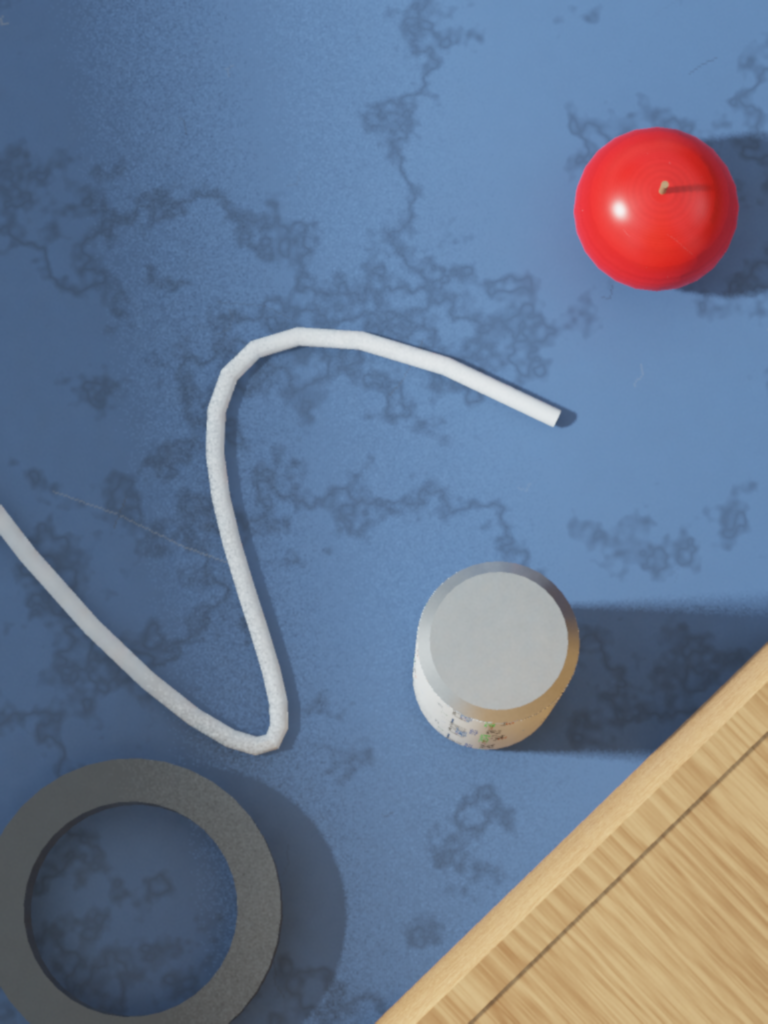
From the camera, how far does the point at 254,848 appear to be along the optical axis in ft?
3.771

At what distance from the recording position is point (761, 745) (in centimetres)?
62.9

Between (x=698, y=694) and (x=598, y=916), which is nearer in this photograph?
(x=598, y=916)

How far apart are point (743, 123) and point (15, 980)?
16.33 inches

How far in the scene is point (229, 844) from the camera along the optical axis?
45.27 inches

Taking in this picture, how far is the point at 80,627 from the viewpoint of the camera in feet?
3.874

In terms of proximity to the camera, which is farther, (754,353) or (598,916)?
(754,353)

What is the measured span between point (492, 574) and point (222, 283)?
0.679ft

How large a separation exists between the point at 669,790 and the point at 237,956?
0.538m

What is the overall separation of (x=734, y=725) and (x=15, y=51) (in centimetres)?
65.8

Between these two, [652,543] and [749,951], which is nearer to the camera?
[749,951]

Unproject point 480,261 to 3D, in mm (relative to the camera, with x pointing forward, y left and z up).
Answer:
(1204, -36, 93)

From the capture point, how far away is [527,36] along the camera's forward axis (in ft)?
3.991

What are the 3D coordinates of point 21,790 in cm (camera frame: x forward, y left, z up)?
(117.6, 13.2, -10.1)

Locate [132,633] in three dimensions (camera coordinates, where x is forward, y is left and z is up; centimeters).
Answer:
(118.4, 9.2, -4.5)

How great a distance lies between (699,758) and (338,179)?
0.610 metres

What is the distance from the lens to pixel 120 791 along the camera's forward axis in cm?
115.2

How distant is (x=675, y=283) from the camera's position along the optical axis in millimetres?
1170

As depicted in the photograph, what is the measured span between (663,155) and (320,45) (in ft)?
0.478

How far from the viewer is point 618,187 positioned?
45.48 inches

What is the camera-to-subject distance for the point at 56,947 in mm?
1168
